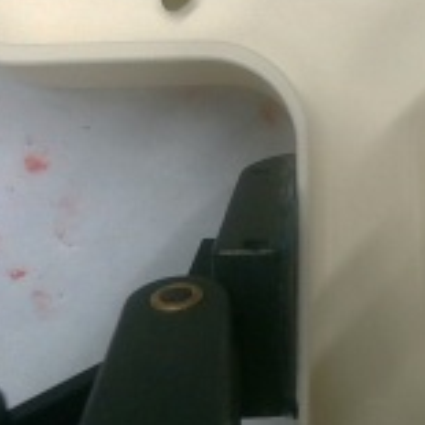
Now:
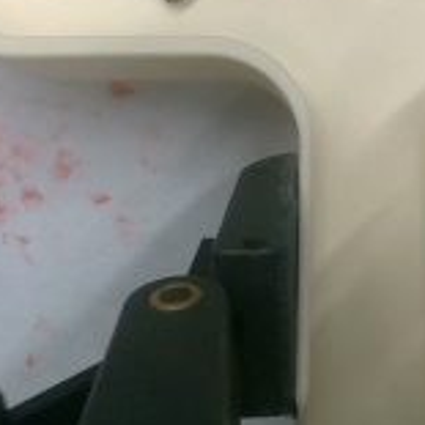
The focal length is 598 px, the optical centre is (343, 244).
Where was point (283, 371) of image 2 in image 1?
on the gripper
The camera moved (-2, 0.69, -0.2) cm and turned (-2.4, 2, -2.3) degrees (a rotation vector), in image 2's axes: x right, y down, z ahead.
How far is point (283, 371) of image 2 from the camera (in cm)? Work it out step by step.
Same point in image 1: it moves with the camera, so can't triangulate
Depth ≈ 6.7 cm
